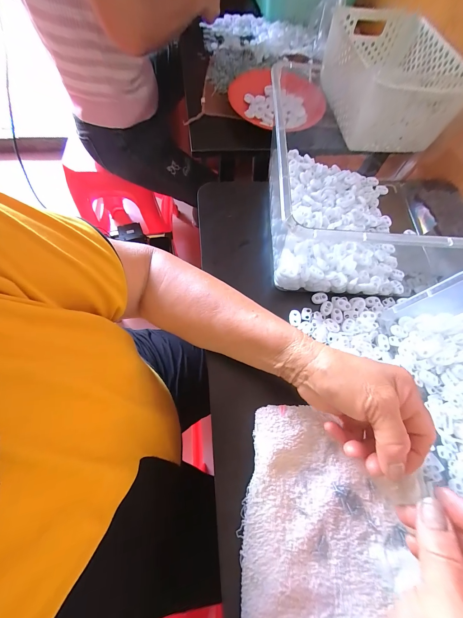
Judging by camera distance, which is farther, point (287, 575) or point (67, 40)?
point (67, 40)

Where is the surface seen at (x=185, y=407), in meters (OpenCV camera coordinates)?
(-0.095, 0.203, 0.499)

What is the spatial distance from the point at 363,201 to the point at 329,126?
240 millimetres

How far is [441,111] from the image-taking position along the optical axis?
0.43 meters

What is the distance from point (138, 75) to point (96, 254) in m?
0.76

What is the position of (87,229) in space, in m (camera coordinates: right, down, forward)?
(-0.137, -0.076, 0.231)

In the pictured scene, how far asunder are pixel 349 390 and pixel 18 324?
0.24 meters

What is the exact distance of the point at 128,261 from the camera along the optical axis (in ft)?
0.89

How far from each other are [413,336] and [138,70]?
35.65 inches

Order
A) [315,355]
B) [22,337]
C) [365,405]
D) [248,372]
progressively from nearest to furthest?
1. [22,337]
2. [365,405]
3. [315,355]
4. [248,372]

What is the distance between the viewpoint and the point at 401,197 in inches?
17.82

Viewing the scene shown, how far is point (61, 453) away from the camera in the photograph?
0.16m

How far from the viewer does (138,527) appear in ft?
1.44

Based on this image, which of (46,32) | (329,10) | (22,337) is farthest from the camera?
(329,10)

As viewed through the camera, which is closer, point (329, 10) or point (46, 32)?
point (46, 32)

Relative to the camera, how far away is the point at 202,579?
404 mm

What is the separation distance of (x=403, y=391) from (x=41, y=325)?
28.2 cm

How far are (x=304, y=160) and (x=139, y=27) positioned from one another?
1.342 ft

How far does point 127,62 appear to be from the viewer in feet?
2.03

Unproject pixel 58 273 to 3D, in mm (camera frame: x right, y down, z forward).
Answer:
(-135, -27, 190)

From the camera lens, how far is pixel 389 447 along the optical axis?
184 millimetres

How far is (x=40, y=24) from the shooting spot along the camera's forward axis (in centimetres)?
46.9

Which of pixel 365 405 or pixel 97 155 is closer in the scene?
pixel 365 405
